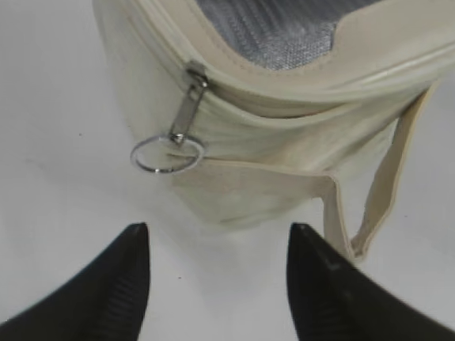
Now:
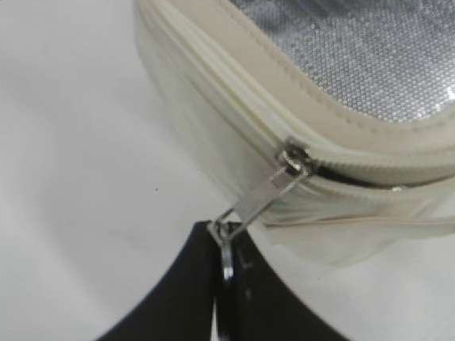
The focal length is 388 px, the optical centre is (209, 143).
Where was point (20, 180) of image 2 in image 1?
out of view
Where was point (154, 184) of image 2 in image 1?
[84, 131]
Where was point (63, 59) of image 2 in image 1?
[33, 8]
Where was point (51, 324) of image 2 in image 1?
out of view
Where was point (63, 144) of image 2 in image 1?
[11, 79]
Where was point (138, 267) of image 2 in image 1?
[49, 196]
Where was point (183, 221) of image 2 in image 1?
[101, 166]
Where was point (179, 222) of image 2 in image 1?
[97, 167]
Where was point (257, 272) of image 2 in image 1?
on the gripper
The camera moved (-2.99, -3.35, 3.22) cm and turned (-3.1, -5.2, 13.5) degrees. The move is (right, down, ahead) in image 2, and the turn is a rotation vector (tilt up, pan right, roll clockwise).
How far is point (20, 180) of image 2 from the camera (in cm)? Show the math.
Same point in image 1: out of view, so can't triangulate
Depth by eye ≈ 27.9 cm
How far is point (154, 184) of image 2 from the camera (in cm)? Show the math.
Same point in image 1: (84, 131)
Lens distortion: small
With the camera's turn undone = (84, 131) rotated by (3.1, 5.2, -13.5) degrees = (120, 135)
Disparity in y = 135 - 184 = -49 px
Pixels from centre = 135 - 143 = -8 px
Depth = (focal length * move down - pixels from centre * move ahead) / disparity = (388 * (-3.35) - (-8) * 3.22) / (-49) = (-1299.8 - (-25.76)) / (-49) = -1274.04 / (-49) = 26.0 cm
